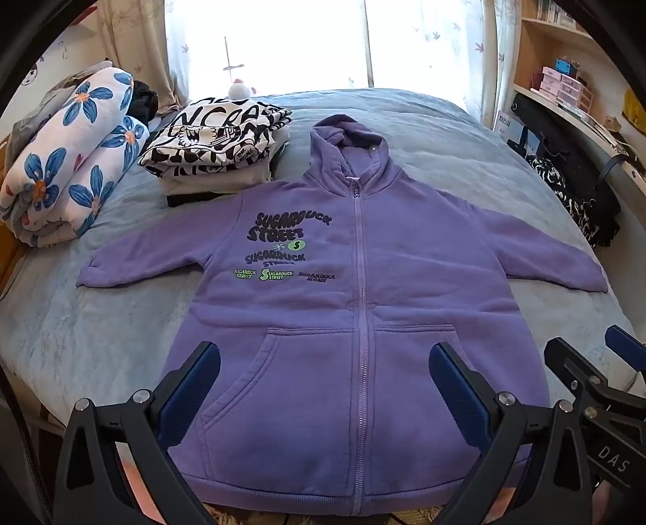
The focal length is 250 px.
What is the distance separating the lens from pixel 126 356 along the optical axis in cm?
26.5

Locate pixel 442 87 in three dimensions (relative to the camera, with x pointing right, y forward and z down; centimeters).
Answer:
(66.0, 95.1, -101.7)

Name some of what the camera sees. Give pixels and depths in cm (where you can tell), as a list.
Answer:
- purple zip hoodie (363,307): 31.0 cm
- rolled flowered blanket (69,158)
- grey-blue bed (464,133): 67.5 cm

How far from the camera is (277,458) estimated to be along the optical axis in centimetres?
18.1

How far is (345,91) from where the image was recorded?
979 mm

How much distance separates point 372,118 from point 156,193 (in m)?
0.720

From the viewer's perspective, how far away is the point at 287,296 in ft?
1.058

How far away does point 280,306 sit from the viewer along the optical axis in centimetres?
31.3

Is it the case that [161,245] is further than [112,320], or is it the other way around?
[161,245]

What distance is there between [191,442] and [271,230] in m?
0.337

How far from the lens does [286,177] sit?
0.526 m

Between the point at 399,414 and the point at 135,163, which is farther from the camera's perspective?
the point at 135,163

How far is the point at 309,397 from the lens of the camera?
22.7 cm

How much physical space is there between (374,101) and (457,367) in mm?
1106

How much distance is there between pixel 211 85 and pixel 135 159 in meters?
0.713

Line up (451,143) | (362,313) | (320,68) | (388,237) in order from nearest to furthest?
(362,313)
(388,237)
(451,143)
(320,68)

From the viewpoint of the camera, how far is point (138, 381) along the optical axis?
0.798 feet

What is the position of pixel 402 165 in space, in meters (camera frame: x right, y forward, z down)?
(0.197, 0.540, -0.263)
